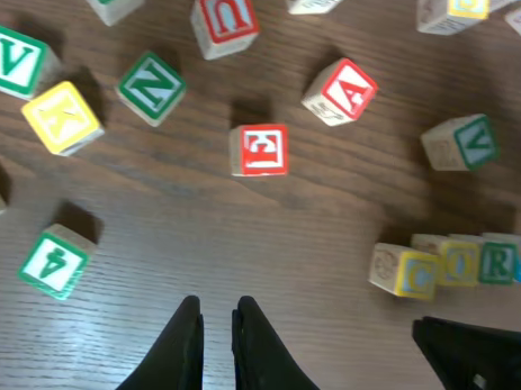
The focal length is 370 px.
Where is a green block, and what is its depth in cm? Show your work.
Location: (151, 88)
Endpoints: (130, 71), (173, 107)
Apparent span = sqrt((173 - 130)^2 + (107 - 71)^2) = 56 px
Physical span: about 3.1 cm
Depth = focal length * physical span / apparent span = 370 * 3.1 / 56 = 20.5 cm
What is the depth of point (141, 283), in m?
0.240
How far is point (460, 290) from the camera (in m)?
0.284
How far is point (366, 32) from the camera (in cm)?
26.1
